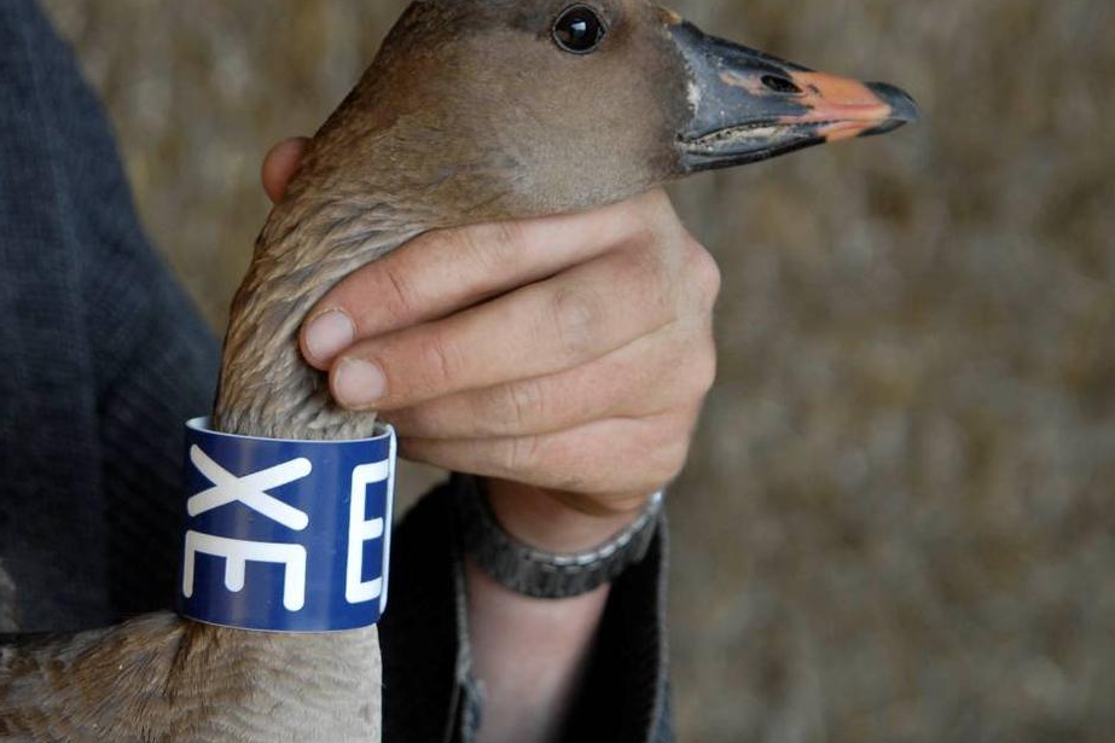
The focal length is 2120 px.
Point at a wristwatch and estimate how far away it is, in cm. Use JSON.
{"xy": [538, 562], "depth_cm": 62.0}
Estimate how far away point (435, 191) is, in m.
0.511
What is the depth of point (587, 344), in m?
0.530
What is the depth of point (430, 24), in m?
0.505
